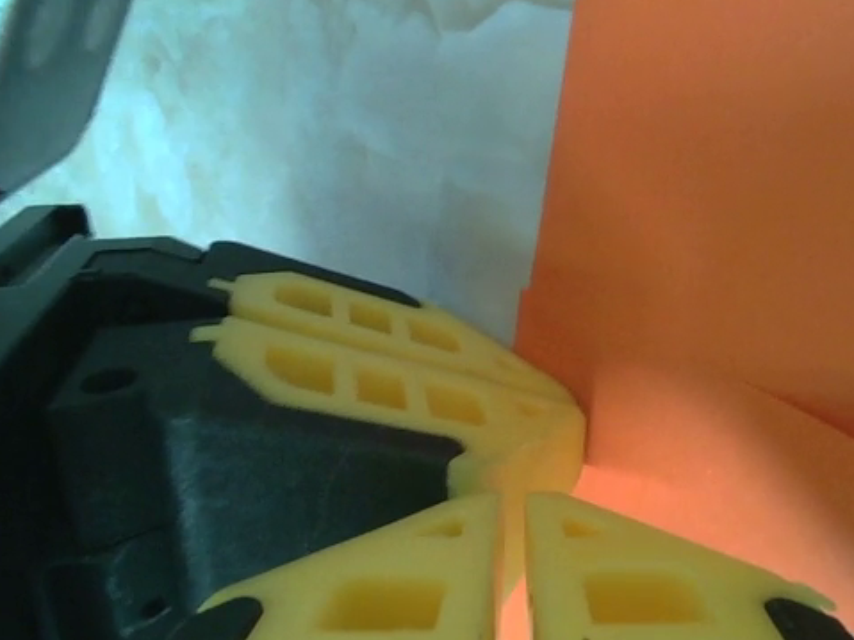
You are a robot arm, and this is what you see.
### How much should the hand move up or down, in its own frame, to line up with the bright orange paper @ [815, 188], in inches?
1.6 up

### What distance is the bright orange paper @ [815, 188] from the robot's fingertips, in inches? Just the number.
2.3

